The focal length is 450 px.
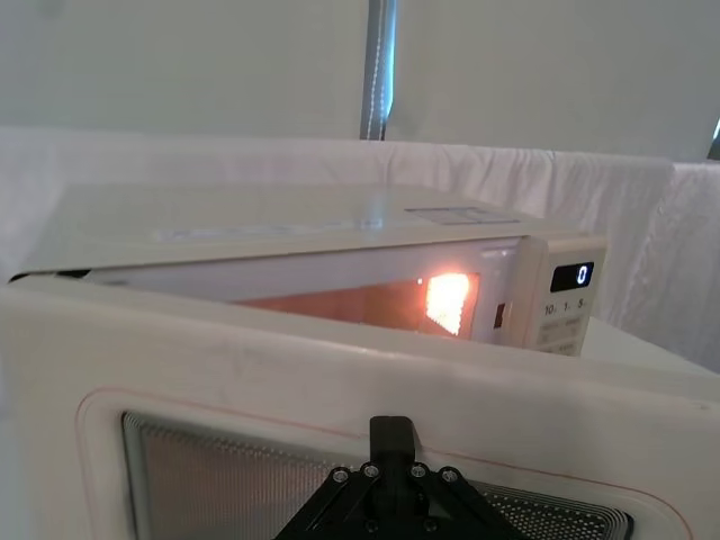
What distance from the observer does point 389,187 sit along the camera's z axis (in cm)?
58.6

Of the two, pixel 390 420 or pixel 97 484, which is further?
pixel 97 484

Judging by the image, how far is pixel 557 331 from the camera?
0.398 metres

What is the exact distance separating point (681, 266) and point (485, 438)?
3.999 feet

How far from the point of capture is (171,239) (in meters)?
0.275

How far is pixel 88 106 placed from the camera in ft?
2.282

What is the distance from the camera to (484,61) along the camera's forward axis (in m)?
0.954

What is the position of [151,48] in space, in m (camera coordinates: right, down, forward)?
(-0.341, -0.358, 0.710)

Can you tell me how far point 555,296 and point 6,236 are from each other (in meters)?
0.568

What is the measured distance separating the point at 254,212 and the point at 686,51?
1.349m

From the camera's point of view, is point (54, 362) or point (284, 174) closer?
point (54, 362)

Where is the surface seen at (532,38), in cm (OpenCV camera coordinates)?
(37.6, -51.5, 97.9)

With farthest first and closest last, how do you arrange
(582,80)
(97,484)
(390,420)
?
(582,80)
(97,484)
(390,420)

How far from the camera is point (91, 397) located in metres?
0.188

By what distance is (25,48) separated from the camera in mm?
644

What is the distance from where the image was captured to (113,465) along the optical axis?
196 millimetres

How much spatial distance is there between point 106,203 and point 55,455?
8.83 inches
